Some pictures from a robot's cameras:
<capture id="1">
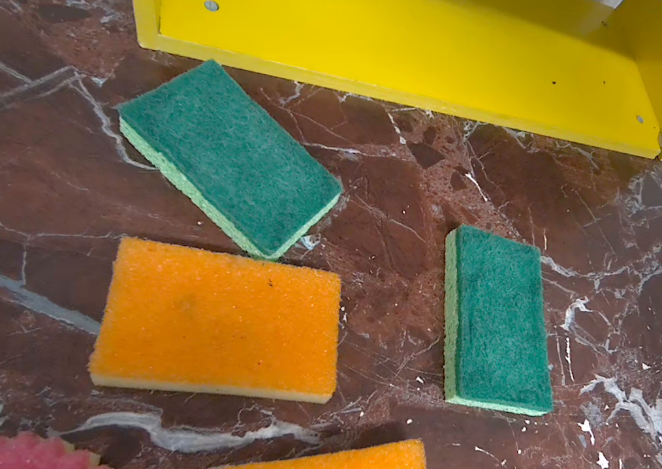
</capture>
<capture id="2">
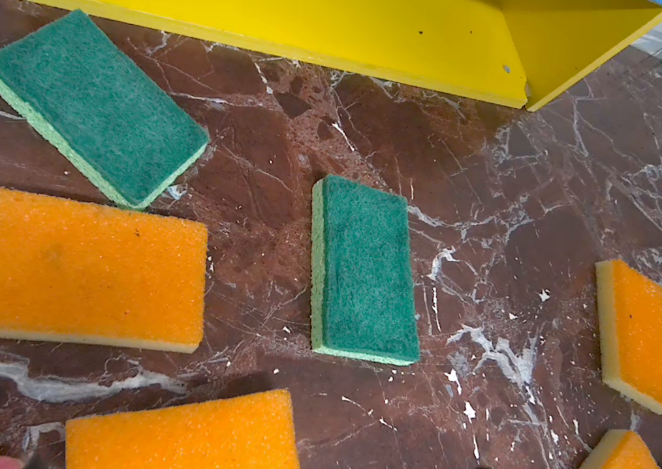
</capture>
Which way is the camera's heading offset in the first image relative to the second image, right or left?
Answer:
Left
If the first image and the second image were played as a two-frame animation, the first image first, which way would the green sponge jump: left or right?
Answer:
Left
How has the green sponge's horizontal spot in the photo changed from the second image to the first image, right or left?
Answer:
Right
